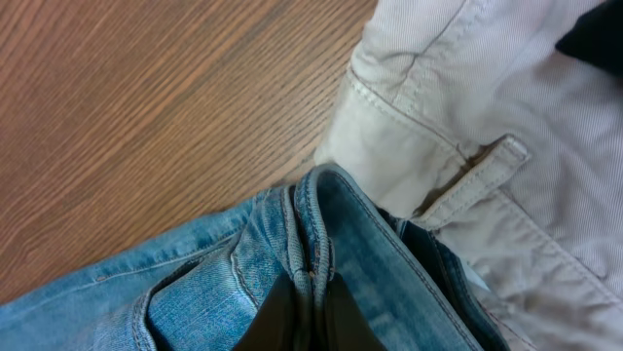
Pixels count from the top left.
The depth of the surface at (x=525, y=148) is 11.2 cm.
The estimated depth of the surface at (x=557, y=288) from the camera is 12.8 cm.
Looking through the camera, the waistband at (x=413, y=125) is about 11.7 cm away.
Looking at the surface at (x=202, y=14) and the surface at (x=439, y=162), the one further back is the surface at (x=202, y=14).
The surface at (x=531, y=30) sits 10.1 cm from the camera.
